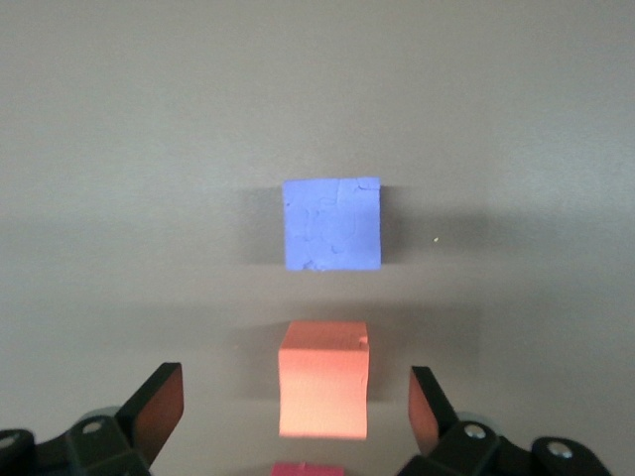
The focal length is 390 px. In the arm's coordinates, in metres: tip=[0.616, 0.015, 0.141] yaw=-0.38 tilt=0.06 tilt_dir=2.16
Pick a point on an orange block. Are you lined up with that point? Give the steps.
Orange block: pixel (322, 354)
Where the gripper would land: (318, 309)
Error right in the picture ≈ 0.007 m
Error up in the picture ≈ -0.017 m
Picture right, in the arm's axes = (cos(yaw), sin(yaw)) = (cos(-0.38), sin(-0.38)) = (0.929, -0.371)
Picture up, in the arm's axes = (-sin(yaw), cos(yaw)) = (0.371, 0.929)
Move = error right × picture right + error up × picture up = 0.007 × (0.929, -0.371) + (-0.017) × (0.371, 0.929) = (0.000, -0.018) m
New position = tip + move = (0.616, 0.015) + (0.000, -0.018) = (0.616, -0.003) m
Distance to move = √(0.000² + (-0.018)²) = 0.018 m
Lined up (within 0.02 m)? 0.018 < 0.02, so yes
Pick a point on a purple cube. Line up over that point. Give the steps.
Purple cube: pixel (331, 213)
Where the gripper would land: (318, 309)
Error right in the picture ≈ 0.014 m
Error up in the picture ≈ 0.076 m
Picture right, in the arm's axes = (cos(yaw), sin(yaw)) = (cos(-0.38), sin(-0.38)) = (0.929, -0.371)
Picture up, in the arm's axes = (-sin(yaw), cos(yaw)) = (0.371, 0.929)
Move = error right × picture right + error up × picture up = 0.014 × (0.929, -0.371) + 0.076 × (0.371, 0.929) = (0.041, 0.065) m
New position = tip + move = (0.616, 0.015) + (0.041, 0.065) = (0.657, 0.080) m
Distance to move = √(0.041² + 0.065²) = 0.077 m
Already lined up (within 0.02 m)? 0.077 ≥ 0.02, so no
